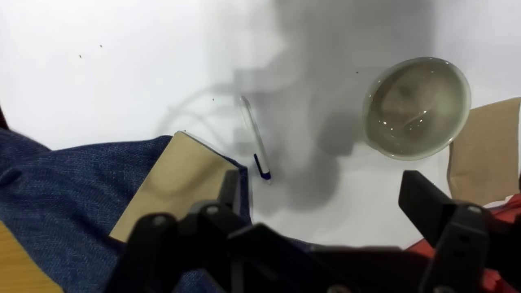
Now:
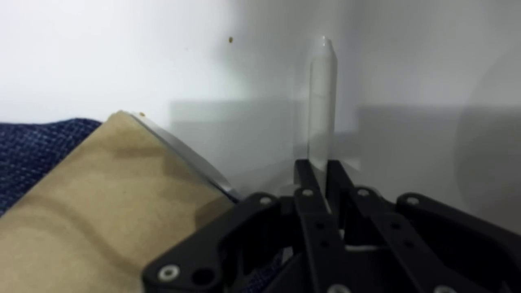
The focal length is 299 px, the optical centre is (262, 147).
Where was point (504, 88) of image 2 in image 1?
[319, 99]
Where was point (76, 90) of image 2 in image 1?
[159, 125]
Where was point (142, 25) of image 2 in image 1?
[179, 99]
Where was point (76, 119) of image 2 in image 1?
[162, 136]
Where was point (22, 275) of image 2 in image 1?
[158, 189]
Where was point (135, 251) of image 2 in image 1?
[192, 178]
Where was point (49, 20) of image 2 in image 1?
[146, 103]
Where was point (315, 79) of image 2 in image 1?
[244, 109]
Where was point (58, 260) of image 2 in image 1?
[168, 183]
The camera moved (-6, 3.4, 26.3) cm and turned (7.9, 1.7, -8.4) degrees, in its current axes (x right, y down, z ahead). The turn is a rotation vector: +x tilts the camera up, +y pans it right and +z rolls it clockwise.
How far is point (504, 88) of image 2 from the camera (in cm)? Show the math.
Match in image 1: (319, 99)
Lens distortion: small
With the camera's turn undone = (319, 99) rotated by (-7.9, -1.7, 8.4) degrees = (313, 149)
Parallax in x = 313 - 504 = -191 px
Pixels from centre = 313 - 262 = 51 px
Depth = (focal length * move right - pixels from centre * move ahead) / parallax = (299 * (-6) - 51 * 26.3) / (-191) = (-1794 - 1341.3) / (-191) = -3135.3 / (-191) = 16.4 cm
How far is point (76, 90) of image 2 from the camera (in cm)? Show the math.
Match in image 1: (159, 125)
Lens distortion: small
With the camera's turn undone = (159, 125) rotated by (-7.9, -1.7, 8.4) degrees = (151, 151)
Parallax in x = 151 - 76 = 75 px
Pixels from centre = 151 - 262 = -111 px
Depth = (focal length * move right - pixels from centre * move ahead) / parallax = (299 * (-6) - (-111) * 26.3) / 75 = (-1794 - (-2919.3)) / 75 = 1125.3 / 75 = 15.0 cm
